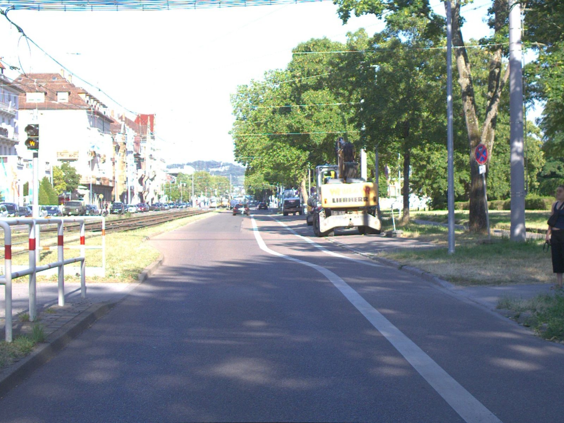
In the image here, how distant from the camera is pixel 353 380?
10244mm

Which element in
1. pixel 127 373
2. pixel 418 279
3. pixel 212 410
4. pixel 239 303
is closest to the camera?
pixel 212 410

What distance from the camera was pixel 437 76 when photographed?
5698 cm

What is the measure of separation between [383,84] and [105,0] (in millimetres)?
30288

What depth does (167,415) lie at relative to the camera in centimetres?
861

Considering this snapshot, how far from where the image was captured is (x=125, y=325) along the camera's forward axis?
14.4 meters

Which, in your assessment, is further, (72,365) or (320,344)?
(320,344)

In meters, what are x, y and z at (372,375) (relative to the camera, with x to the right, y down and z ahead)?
(0.80, 1.43, 10.66)

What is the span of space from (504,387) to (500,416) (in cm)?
125

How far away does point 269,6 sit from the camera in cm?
3412

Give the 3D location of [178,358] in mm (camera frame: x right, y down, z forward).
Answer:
(-980, 1384, 11432)

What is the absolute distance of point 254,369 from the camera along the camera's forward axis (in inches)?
432

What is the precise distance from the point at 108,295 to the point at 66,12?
17.6m

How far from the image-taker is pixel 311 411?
8852 millimetres

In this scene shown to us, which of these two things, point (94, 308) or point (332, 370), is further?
point (94, 308)

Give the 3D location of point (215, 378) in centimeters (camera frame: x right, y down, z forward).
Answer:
(-57, 142, 1034)

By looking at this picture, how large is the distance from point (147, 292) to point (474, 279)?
6.14 meters

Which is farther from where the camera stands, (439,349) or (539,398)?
(439,349)

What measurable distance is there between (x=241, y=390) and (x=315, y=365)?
64.0 inches

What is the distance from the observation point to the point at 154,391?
9.60 metres

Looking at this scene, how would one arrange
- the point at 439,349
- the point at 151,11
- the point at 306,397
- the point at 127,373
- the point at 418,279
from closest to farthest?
the point at 306,397
the point at 127,373
the point at 439,349
the point at 418,279
the point at 151,11

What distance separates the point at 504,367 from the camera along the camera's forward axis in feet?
36.8

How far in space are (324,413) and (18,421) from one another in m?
2.16
